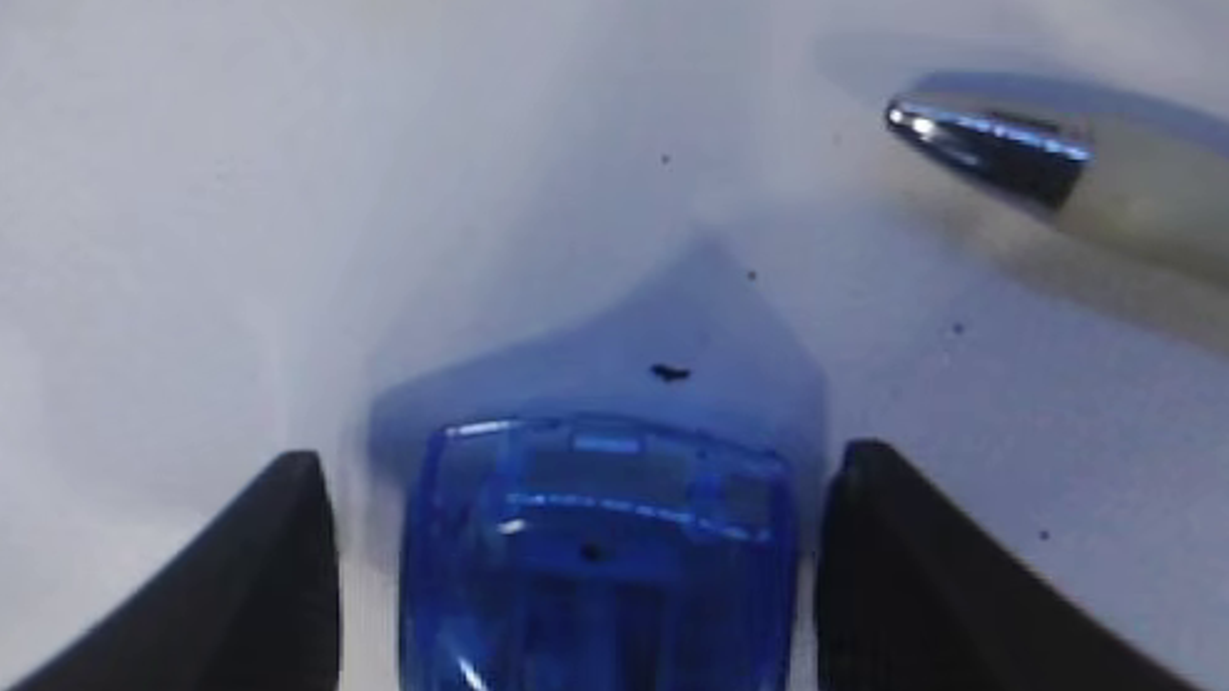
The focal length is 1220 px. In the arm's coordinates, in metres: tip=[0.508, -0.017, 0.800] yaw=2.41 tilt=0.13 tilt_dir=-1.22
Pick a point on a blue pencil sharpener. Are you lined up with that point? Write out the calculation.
Blue pencil sharpener: at (602, 632)
Where the gripper would land: (568, 481)
Offset right in the picture ≈ 0.004 m
Offset up in the picture ≈ -0.009 m
Picture right, in the arm's axes = (cos(yaw), sin(yaw)) = (cos(2.41), sin(2.41)) = (-0.744, 0.668)
Picture up, in the arm's axes = (-sin(yaw), cos(yaw)) = (-0.668, -0.744)
Move = offset right × picture right + offset up × picture up = 0.004 × (-0.744, 0.668) + (-0.009) × (-0.668, -0.744) = (0.003, 0.009) m
New position = tip + move = (0.508, -0.017) + (0.003, 0.009) = (0.511, -0.008) m
Length of the move = √(0.003² + 0.009²) = 0.009 m
Lined up (within 0.02 m)? 0.009 < 0.02, so yes
